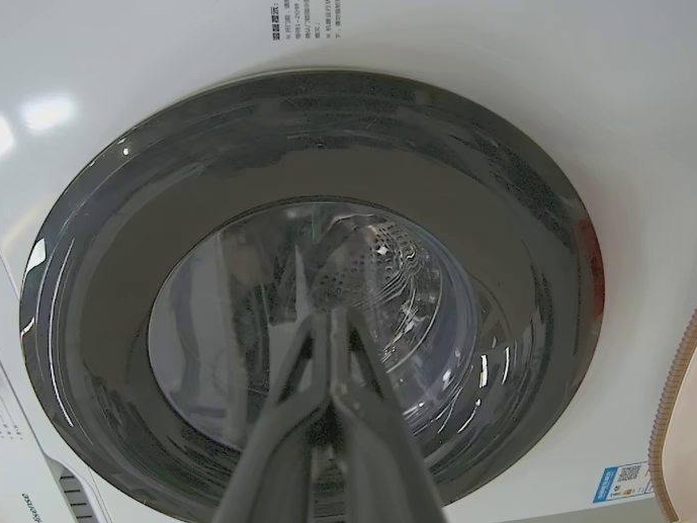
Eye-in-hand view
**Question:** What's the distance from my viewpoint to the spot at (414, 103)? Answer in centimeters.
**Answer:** 30.1 cm

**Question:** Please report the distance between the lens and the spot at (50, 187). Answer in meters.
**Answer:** 0.316 m

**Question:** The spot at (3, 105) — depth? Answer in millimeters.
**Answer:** 288 mm

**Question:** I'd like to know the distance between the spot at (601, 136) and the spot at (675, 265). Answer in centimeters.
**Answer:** 15.6 cm

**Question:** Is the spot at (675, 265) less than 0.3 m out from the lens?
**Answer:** no

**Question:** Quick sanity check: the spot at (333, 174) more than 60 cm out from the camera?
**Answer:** no

